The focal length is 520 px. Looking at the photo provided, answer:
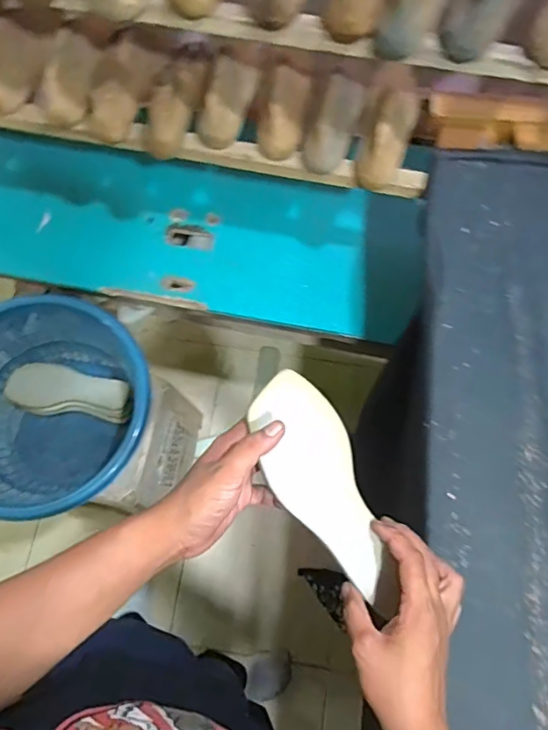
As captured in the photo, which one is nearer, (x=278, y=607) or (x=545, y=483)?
(x=545, y=483)

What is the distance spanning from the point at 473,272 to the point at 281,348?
0.91 meters

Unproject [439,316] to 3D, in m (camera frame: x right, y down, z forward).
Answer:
(0.204, -0.060, 0.644)

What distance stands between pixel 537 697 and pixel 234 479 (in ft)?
1.27

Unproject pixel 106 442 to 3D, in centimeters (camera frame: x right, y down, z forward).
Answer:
(-35.5, 16.5, 110.7)

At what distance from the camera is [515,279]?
665 millimetres

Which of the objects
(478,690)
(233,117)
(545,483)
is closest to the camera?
(478,690)

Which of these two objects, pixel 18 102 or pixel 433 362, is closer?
pixel 433 362

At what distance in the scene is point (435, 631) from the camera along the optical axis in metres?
0.42

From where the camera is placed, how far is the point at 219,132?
72.0cm

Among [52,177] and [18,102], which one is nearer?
[18,102]

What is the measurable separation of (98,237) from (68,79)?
0.34 m

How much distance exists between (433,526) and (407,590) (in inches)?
5.49

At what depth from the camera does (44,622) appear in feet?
1.20

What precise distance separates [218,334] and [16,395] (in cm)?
61.1

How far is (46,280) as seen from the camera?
1050mm

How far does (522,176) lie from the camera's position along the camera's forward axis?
2.385ft

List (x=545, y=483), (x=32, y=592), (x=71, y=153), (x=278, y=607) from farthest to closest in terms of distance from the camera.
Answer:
(x=278, y=607)
(x=71, y=153)
(x=545, y=483)
(x=32, y=592)

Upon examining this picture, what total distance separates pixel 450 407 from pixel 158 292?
23.04 inches

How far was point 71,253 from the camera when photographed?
1.05 m

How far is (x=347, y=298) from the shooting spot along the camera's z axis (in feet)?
3.13

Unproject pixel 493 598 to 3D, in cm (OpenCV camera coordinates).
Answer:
(22.7, 24.1, 53.8)

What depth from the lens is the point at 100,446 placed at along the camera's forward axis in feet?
3.63
